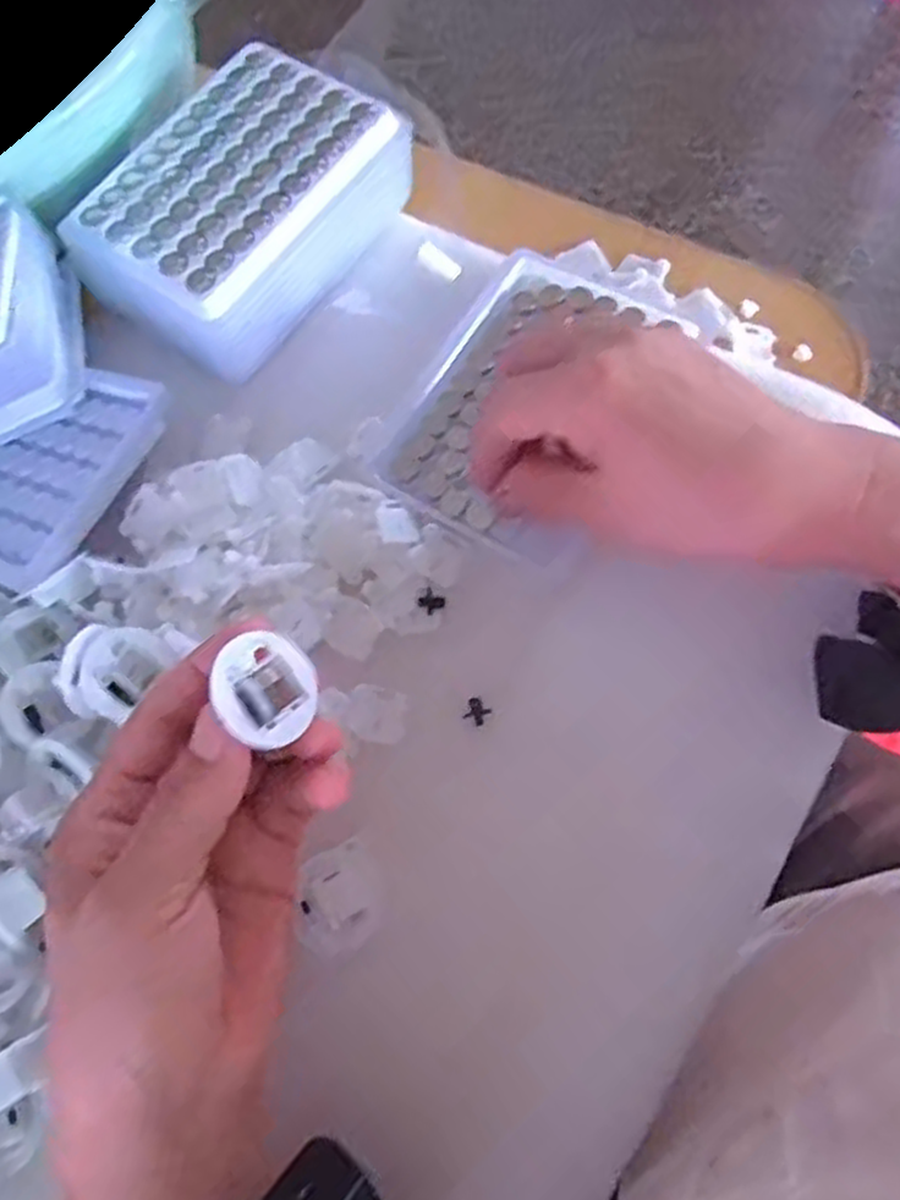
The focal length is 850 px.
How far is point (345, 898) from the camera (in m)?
0.281
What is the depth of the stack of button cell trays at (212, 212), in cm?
37.4
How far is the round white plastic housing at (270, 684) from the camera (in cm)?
24.7
